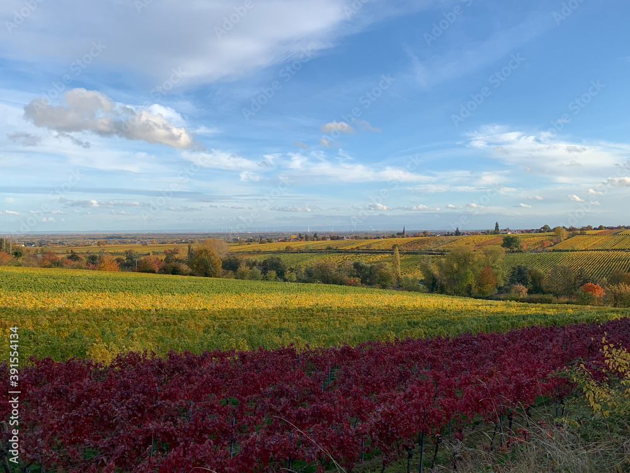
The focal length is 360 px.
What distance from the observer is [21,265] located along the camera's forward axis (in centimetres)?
5506

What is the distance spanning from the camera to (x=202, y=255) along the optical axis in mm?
57938

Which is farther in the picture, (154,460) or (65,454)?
(65,454)

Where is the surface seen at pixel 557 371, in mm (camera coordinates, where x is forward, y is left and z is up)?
(7676, -5175, -2887)

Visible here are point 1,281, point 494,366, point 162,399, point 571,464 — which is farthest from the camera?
point 1,281

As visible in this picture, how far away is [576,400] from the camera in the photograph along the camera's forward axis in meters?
7.29

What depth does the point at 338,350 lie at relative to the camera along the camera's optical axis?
435 inches

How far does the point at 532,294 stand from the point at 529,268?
10.4 m

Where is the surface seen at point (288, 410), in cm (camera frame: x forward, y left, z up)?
(547, 41, -265)

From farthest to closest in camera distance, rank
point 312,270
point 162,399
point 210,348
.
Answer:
1. point 312,270
2. point 210,348
3. point 162,399

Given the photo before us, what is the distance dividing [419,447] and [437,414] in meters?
1.71

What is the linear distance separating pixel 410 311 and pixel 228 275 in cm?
3878

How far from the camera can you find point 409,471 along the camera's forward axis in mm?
5102

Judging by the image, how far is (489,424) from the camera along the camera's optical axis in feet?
23.4

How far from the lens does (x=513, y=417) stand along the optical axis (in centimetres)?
702

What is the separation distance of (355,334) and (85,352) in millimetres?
10023

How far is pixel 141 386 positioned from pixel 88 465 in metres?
1.79

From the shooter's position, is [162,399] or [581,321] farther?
[581,321]

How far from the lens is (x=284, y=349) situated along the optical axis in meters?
10.5

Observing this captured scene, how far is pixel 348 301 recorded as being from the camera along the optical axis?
3159 cm

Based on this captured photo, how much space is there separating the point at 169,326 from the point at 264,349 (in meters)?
5.92

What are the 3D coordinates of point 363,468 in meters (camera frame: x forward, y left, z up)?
(5.70, -0.77, -3.68)

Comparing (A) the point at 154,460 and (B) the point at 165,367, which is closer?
(A) the point at 154,460
